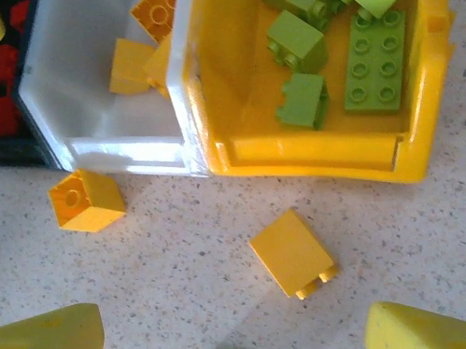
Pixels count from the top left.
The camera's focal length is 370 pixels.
Query: If the image is turned a quarter turn counterclockwise, does the yellow-orange lego at x=287, y=247 end up higher or lower than the green brick at x=376, y=48?
Result: lower
Query: If the picture were rotated 90 degrees to the right, would the yellow-orange lego at x=287, y=247 sit below or above the green brick at x=376, y=48?
Result: above
